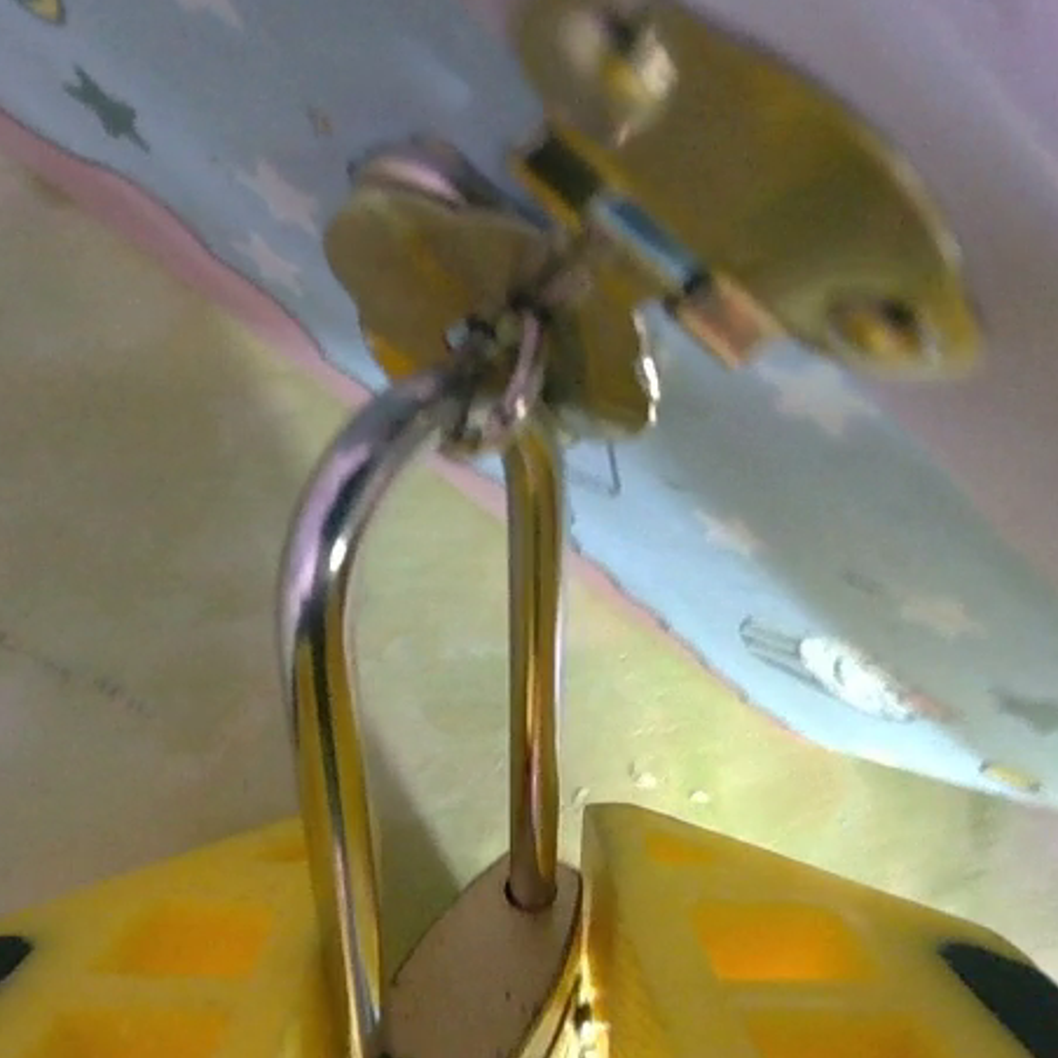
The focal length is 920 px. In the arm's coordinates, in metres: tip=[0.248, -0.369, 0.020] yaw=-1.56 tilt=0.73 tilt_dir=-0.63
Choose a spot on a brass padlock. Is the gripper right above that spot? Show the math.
Brass padlock: pixel (473, 984)
Where the gripper would land: (478, 792)
Error right in the picture ≈ -0.009 m
Error up in the picture ≈ -0.011 m
Picture right, in the arm's axes = (cos(yaw), sin(yaw)) = (cos(-1.56), sin(-1.56)) = (0.011, -1.000)
Picture up, in the arm's axes = (-sin(yaw), cos(yaw)) = (1.000, 0.011)
Move = error right · picture right + error up · picture up = -0.009 · (0.011, -1.000) + (-0.011) · (1.000, 0.011) = (-0.011, 0.009) m
Goal = tip + move = (0.248, -0.369) + (-0.011, 0.009) = (0.237, -0.360) m
Distance to move = √((-0.011)² + 0.009²) = 0.014 m
Lined up (within 0.02 m)? 0.014 < 0.02, so yes
